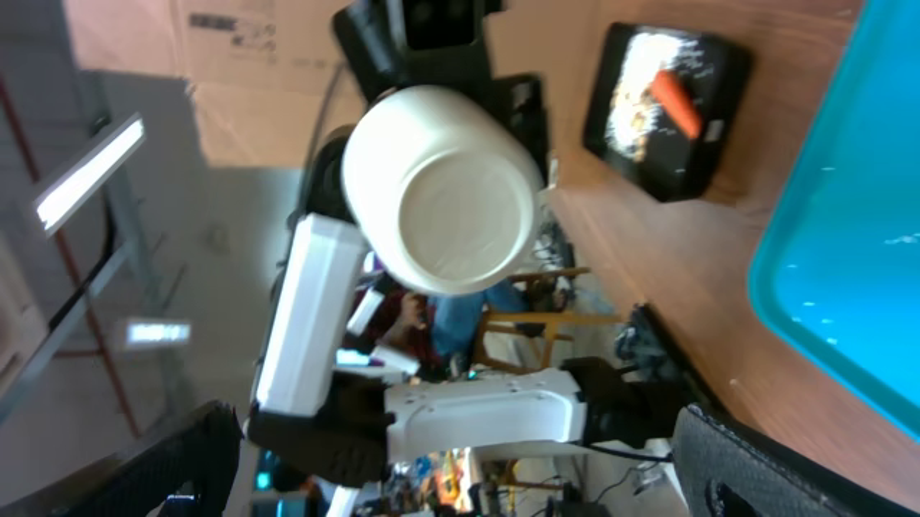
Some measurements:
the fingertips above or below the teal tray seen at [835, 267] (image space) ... Below.
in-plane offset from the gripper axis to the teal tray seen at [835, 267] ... 31.2 centimetres to the right, 9.6 centimetres down.
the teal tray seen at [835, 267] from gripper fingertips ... 42.7 centimetres.
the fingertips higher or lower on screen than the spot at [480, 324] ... Lower.
